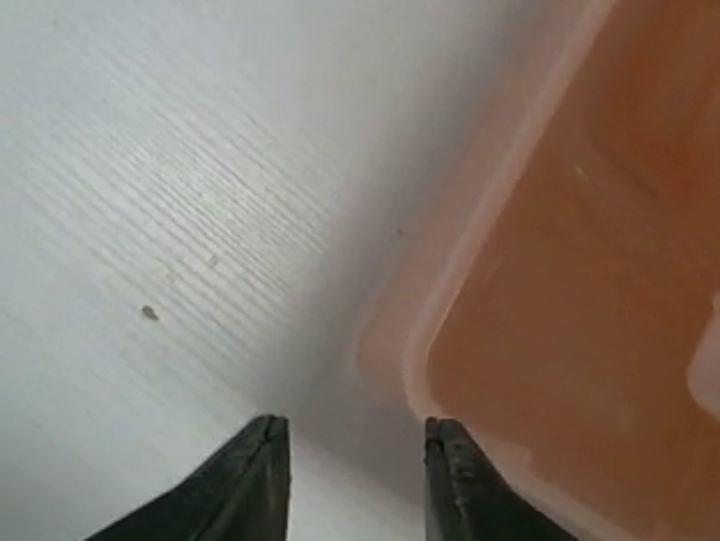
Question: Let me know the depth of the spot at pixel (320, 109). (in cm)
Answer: 35.6

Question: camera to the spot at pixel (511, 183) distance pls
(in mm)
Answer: 379

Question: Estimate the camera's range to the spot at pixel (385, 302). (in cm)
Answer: 35.8

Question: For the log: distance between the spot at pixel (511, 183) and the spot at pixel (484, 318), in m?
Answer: 0.058

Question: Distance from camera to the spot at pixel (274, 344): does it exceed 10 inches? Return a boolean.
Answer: True

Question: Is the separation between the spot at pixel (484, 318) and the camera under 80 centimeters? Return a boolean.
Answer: True

